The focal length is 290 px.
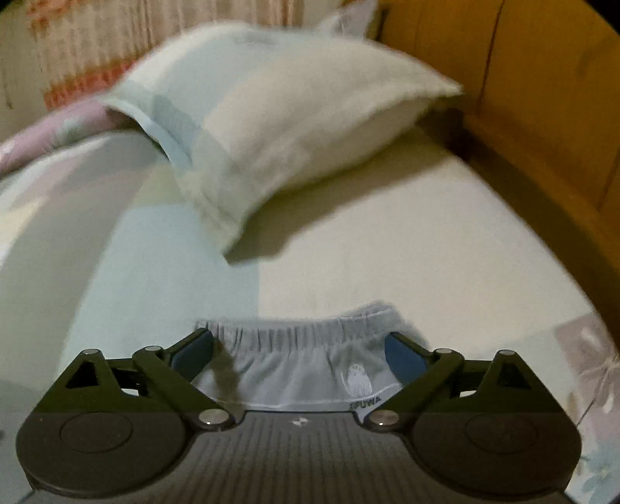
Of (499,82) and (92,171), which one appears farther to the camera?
(92,171)

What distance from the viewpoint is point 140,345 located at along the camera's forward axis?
18.1 cm

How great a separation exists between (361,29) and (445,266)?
34.60 inches

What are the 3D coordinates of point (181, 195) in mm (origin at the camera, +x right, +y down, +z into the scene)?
(-144, -84, 318)

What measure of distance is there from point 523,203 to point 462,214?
4.91 inches

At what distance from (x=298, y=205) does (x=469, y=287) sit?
185 millimetres

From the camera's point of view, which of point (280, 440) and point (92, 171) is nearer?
point (280, 440)

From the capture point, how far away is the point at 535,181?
0.272 metres

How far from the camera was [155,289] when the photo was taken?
0.218m

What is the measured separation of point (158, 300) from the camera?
0.210 metres

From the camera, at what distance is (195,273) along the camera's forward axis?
0.758 feet

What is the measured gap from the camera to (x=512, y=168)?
12.33 inches

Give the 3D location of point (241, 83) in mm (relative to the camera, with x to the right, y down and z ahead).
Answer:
(-63, -193, 257)

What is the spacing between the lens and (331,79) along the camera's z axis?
265mm

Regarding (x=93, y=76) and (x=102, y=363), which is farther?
(x=93, y=76)

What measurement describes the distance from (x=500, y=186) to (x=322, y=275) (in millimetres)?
330

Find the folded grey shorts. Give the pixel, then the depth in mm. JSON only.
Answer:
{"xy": [305, 365], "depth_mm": 144}

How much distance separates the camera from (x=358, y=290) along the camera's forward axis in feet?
0.712
